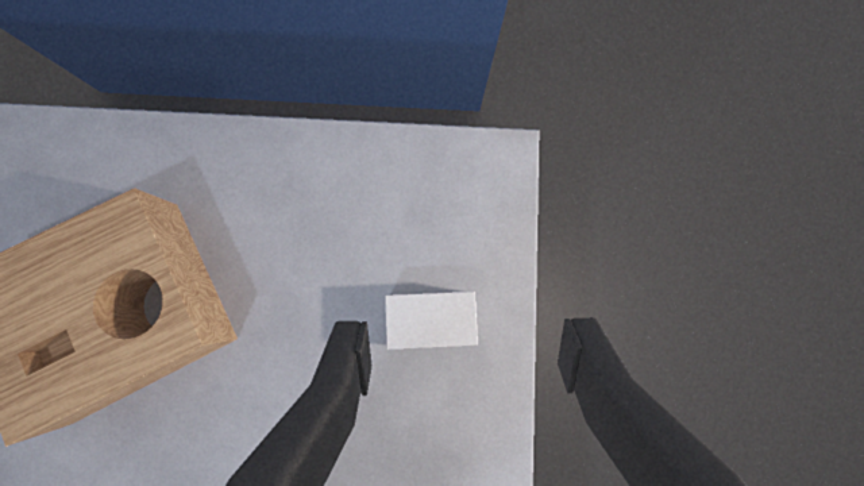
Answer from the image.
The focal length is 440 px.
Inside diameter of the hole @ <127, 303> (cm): 5.0
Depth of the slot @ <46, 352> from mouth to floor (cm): 1.7
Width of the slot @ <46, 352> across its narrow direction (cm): 1.8
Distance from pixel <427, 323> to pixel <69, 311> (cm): 25.8
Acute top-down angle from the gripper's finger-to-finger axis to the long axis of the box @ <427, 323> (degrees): 2
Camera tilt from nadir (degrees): 8
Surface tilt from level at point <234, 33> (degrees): 90
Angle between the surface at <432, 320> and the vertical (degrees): 90
